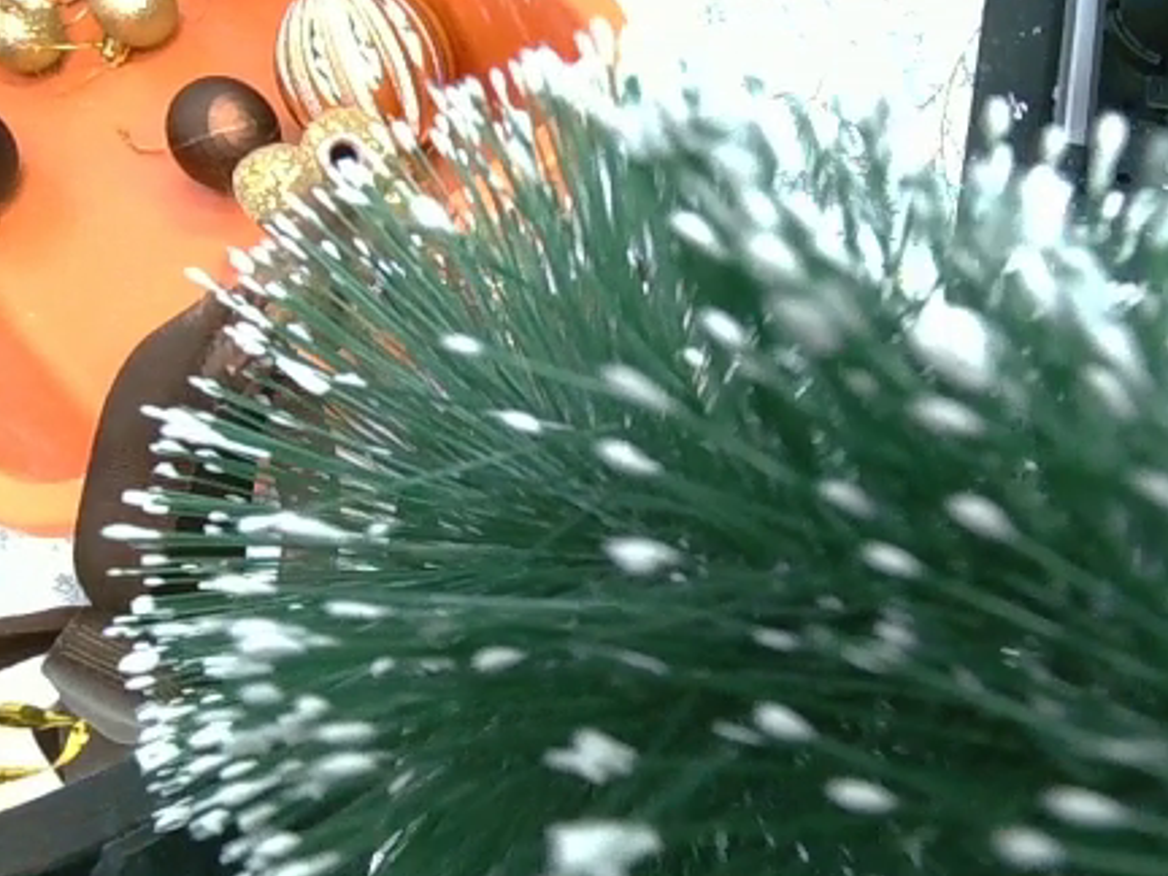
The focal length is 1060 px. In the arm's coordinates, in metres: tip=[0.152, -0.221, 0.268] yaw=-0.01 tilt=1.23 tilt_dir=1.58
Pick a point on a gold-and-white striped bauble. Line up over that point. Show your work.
Gold-and-white striped bauble: at (360, 47)
Going straight down, the gripper lands at: (698, 837)
Offset right in the image ~ -0.135 m
Offset up in the image ~ 0.298 m
Image right, in the arm's axes = (cos(yaw), sin(yaw)) = (cos(-0.01), sin(-0.01)) = (1.000, -0.010)
Image up, in the arm's axes = (-sin(yaw), cos(yaw)) = (0.010, 1.000)
Move = offset right * image right + offset up * image up = -0.135 * (1.000, -0.010) + 0.298 * (0.010, 1.000) = (-0.132, 0.299) m
Target = tip + move = (0.152, -0.221) + (-0.132, 0.299) = (0.020, 0.078) m
Distance to move = sqrt((-0.132)**2 + 0.299**2) = 0.327 m
Lined up before the move (within 0.02 m)? 0.327 >= 0.02, so no
